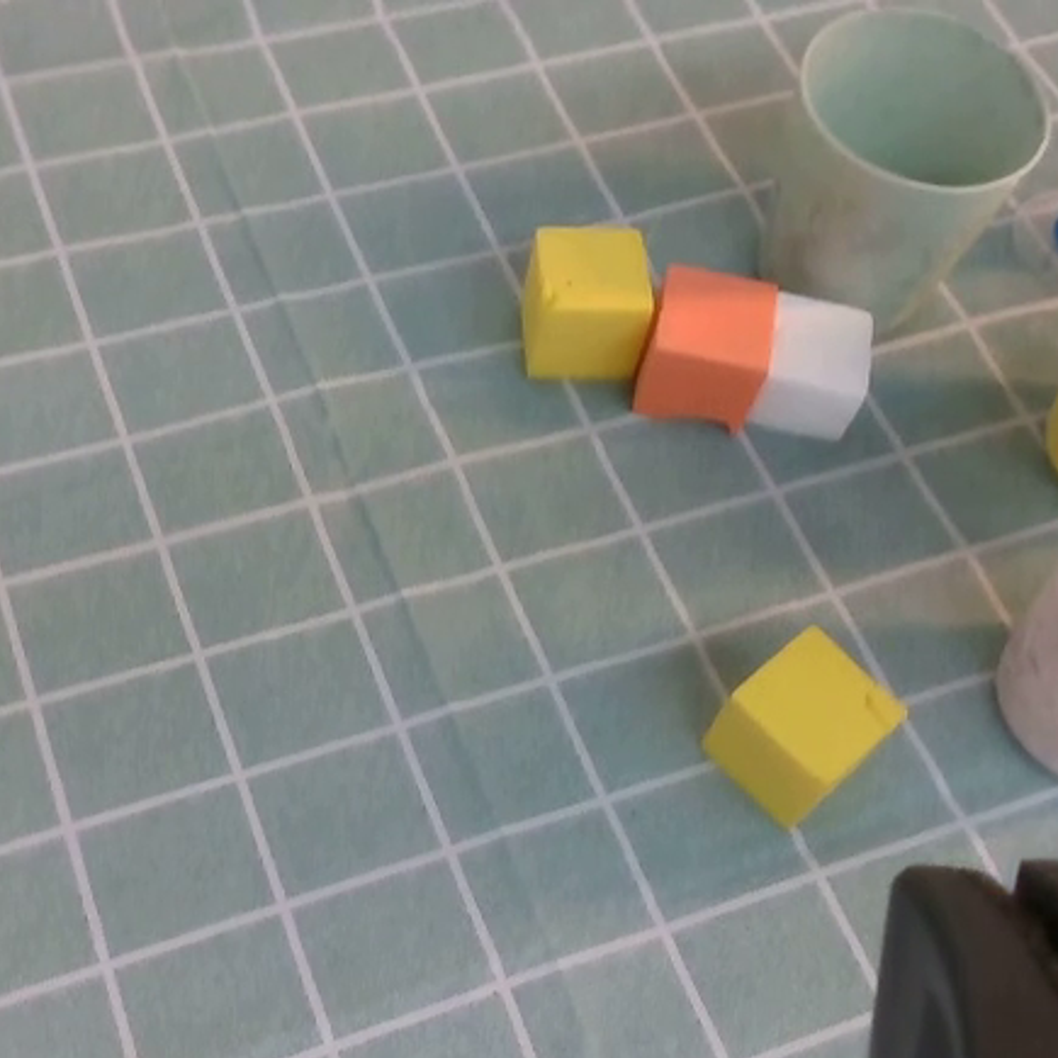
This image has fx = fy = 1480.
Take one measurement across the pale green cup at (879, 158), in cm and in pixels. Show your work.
Real size ~ 7.0 cm
Edge pixels: (785, 118), (997, 210)
Size in the image = sqrt((997 - 785)**2 + (210 - 118)**2) = 231 px
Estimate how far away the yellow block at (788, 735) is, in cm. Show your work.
Real size ~ 4.7 cm
Edge pixels: (739, 785), (858, 666)
Size in the image = sqrt((858 - 739)**2 + (785 - 666)**2) = 168 px
Depth = focal length * real size / size in the image = 1480 * 4.7 / 168 = 41.4 cm
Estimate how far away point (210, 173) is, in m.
0.532
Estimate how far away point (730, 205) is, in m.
0.548
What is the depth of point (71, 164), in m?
0.528
